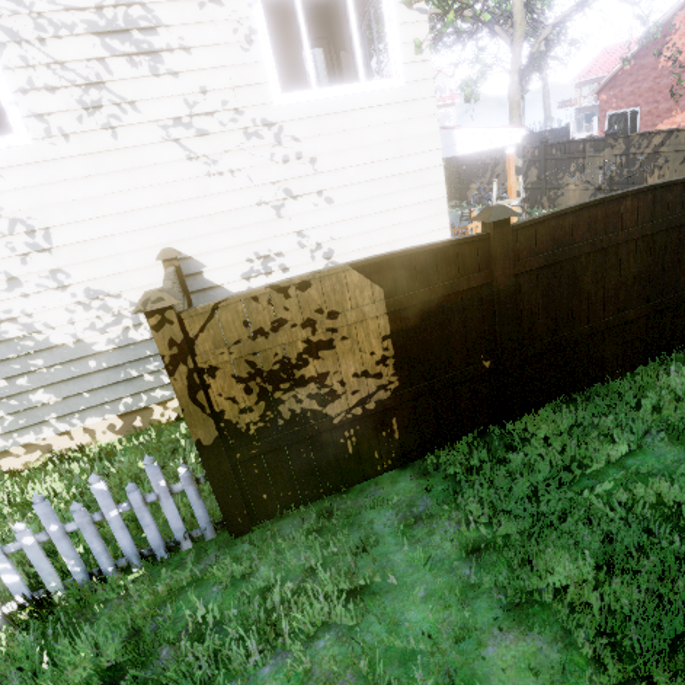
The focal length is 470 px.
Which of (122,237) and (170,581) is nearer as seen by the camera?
(170,581)

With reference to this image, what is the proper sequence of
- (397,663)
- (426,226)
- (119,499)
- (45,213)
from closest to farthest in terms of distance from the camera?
(397,663)
(119,499)
(45,213)
(426,226)

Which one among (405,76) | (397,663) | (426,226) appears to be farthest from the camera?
(426,226)

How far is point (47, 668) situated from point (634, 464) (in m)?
5.40

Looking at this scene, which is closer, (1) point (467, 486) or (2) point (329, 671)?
(2) point (329, 671)

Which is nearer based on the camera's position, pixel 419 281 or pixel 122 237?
pixel 419 281

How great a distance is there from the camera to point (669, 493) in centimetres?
402

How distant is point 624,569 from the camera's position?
3490 mm

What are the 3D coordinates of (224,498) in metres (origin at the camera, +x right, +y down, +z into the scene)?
(-1.12, 1.50, 4.57)

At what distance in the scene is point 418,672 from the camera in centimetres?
316

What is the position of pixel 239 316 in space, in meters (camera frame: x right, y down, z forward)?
(-0.89, -0.23, 4.15)

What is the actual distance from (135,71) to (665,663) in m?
7.74

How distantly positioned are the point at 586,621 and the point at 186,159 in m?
6.65

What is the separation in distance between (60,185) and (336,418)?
4.62 meters

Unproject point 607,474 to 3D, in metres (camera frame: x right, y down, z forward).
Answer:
(2.60, 1.30, 4.40)

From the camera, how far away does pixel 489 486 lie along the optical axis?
15.2 feet

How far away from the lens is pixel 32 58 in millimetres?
5621

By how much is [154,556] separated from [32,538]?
3.54 ft

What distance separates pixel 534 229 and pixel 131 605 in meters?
5.31

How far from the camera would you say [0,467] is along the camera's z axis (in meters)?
6.90

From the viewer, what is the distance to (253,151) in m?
6.61

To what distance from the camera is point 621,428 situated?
5.00 m

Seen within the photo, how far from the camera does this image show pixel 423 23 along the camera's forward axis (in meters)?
6.76
